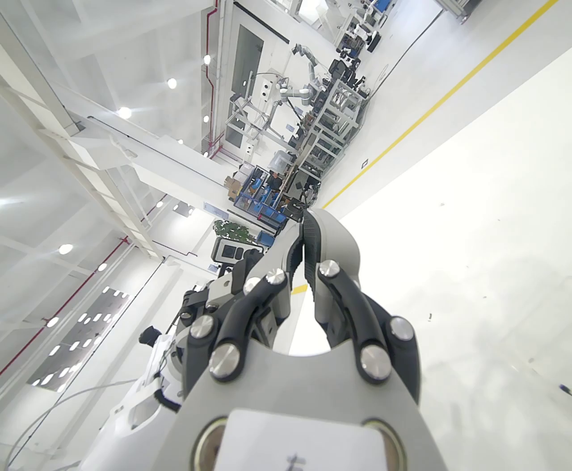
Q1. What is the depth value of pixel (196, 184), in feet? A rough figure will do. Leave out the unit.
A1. 14

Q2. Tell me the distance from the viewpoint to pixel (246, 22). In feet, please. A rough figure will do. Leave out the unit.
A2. 16

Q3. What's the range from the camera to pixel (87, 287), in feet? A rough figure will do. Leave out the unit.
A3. 17

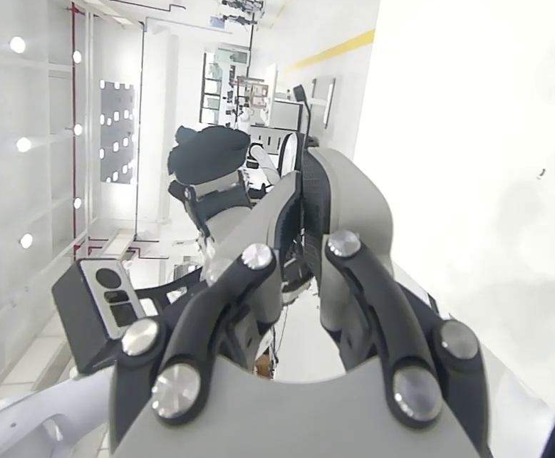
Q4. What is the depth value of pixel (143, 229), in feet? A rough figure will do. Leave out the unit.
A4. 24

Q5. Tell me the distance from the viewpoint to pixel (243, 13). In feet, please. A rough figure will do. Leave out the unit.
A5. 19

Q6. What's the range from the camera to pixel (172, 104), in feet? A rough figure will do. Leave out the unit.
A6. 22

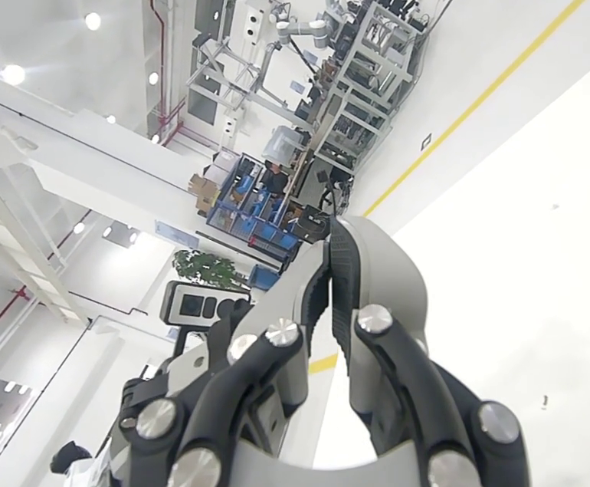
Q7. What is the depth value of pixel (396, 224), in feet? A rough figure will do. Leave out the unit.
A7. 8

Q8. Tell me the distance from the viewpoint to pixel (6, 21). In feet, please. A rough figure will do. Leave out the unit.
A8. 12

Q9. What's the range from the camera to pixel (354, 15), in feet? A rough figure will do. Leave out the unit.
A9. 13

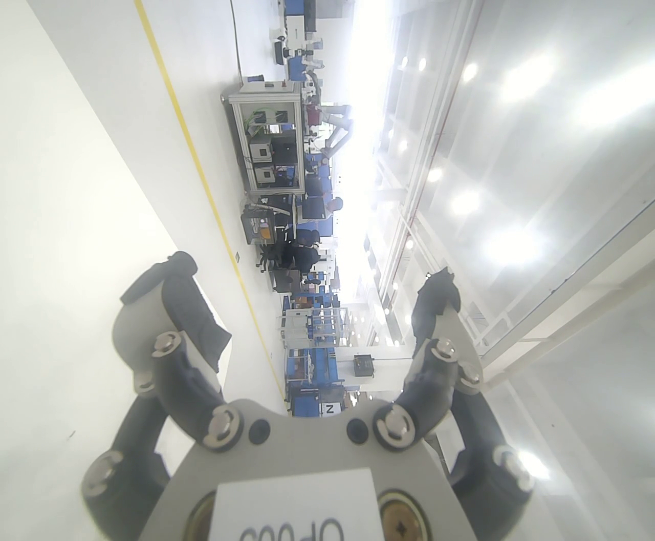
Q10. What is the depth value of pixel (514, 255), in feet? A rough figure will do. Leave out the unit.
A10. 13

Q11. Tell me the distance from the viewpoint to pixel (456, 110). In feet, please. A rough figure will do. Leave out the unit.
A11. 15

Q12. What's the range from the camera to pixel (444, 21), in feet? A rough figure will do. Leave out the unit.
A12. 14

